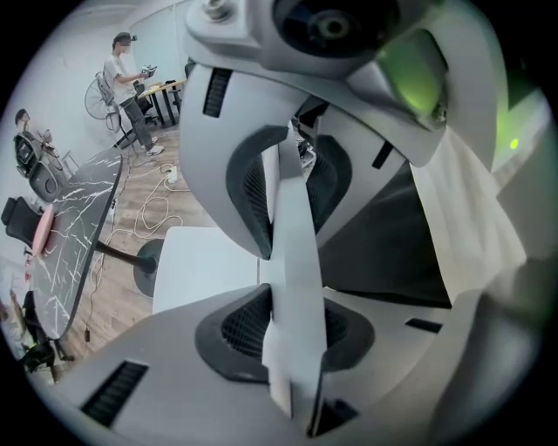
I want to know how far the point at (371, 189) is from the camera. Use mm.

about 85 millimetres

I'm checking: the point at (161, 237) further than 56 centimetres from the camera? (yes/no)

yes

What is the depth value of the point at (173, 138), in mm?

about 1406 millimetres

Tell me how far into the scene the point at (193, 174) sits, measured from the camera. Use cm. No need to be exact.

about 8 centimetres

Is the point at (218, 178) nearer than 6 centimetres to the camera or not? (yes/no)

no

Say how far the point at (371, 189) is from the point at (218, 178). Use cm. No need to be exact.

about 11 centimetres

